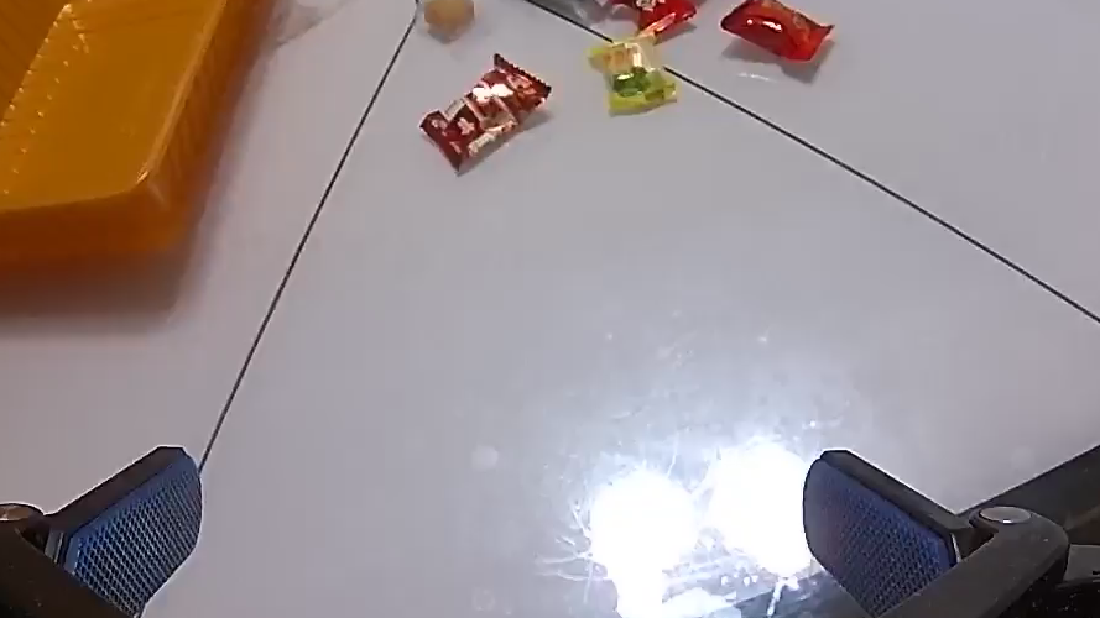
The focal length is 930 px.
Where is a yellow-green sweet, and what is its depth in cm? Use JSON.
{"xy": [635, 77], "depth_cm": 41.6}
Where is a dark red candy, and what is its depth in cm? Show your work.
Position in the image: (486, 111)
Edges: (441, 151), (529, 73)
Size in pixels = √((529 − 441)² + (151 − 73)²) = 118 px
Real size ≈ 5.5 cm
Distance from the camera = focal length × real size ÷ size in pixels = 930 × 5.5 ÷ 118 = 43.3 cm
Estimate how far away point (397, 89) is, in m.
0.459
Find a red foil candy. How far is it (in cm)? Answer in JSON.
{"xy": [777, 27], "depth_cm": 41.3}
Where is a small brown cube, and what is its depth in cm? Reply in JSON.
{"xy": [449, 12], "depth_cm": 46.9}
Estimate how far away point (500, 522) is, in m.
0.313
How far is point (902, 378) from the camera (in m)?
0.316
